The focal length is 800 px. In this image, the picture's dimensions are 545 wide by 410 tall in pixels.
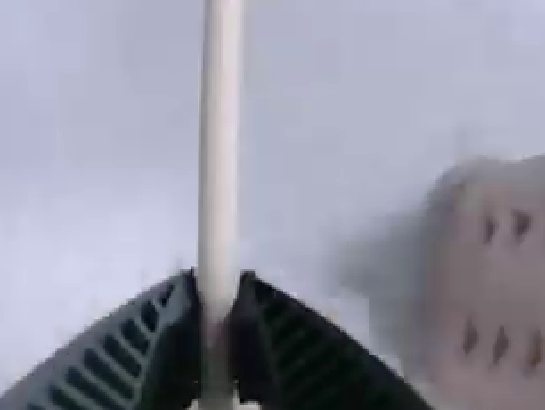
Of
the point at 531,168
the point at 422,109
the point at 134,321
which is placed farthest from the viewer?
the point at 422,109

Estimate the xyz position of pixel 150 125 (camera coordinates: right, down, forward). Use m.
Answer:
(-0.034, -0.022, 0.224)

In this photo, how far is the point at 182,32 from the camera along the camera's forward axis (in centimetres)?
22.7

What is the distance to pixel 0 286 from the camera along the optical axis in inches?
8.44

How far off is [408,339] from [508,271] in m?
0.051

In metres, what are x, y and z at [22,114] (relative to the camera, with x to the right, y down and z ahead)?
(-0.069, -0.025, 0.218)

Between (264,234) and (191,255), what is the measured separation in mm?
21

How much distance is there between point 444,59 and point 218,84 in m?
0.134

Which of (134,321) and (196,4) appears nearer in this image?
(134,321)

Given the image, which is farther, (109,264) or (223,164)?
(109,264)

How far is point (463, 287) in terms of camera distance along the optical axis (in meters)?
0.212

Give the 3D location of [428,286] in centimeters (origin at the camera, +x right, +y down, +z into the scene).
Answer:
(4.5, 2.3, 23.4)

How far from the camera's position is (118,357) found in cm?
11.1

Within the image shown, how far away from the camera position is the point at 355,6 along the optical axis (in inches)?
9.32

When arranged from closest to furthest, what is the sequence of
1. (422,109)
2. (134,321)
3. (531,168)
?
(134,321) < (531,168) < (422,109)

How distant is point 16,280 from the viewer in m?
0.215

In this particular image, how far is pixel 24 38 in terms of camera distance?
220mm

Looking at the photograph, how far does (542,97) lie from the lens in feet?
0.805

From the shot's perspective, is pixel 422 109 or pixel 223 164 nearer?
pixel 223 164

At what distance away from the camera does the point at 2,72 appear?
0.716 feet

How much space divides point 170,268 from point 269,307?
10.3cm

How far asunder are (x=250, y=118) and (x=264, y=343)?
4.87 inches

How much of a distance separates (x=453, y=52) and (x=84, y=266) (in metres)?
0.125
